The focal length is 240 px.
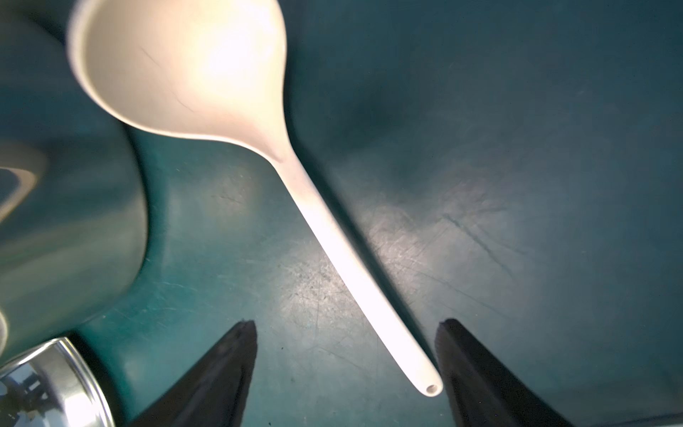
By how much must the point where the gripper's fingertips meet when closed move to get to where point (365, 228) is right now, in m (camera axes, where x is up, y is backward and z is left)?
(0.036, -0.069, -0.016)

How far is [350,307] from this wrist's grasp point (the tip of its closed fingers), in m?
0.090

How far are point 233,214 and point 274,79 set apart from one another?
0.097 meters

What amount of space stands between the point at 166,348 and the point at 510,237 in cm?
30.9

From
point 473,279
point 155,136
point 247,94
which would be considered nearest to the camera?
point 247,94

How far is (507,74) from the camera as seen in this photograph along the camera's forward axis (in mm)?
128

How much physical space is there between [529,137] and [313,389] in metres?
0.238

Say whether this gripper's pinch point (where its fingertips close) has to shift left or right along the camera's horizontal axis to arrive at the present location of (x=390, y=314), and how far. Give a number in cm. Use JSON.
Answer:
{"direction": "right", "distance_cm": 3.2}

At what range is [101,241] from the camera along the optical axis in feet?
0.539

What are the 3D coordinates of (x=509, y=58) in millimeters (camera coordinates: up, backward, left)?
(72, -126, -89)

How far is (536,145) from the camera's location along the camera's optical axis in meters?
0.133

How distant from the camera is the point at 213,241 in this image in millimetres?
192

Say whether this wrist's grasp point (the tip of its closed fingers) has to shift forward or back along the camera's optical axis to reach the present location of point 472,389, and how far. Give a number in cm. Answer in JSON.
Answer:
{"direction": "back", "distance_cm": 2.0}

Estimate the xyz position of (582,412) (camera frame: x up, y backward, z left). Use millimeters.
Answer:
(-134, -165, -167)

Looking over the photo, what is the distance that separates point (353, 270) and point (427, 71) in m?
0.119

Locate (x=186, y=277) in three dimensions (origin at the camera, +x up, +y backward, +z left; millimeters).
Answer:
(-59, -207, 134)

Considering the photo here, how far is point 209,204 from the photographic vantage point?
0.184 metres

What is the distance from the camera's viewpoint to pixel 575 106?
4.93 inches

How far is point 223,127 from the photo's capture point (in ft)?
0.420

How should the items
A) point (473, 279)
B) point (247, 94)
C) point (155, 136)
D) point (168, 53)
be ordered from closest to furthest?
point (168, 53) < point (247, 94) < point (473, 279) < point (155, 136)

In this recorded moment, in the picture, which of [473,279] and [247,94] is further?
[473,279]

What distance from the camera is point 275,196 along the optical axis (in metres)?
0.172

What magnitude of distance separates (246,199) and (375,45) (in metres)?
0.127

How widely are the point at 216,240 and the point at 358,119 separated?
0.461ft

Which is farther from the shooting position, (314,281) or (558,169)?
(314,281)

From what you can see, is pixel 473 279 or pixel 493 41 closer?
pixel 493 41

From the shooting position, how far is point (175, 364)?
23.7cm
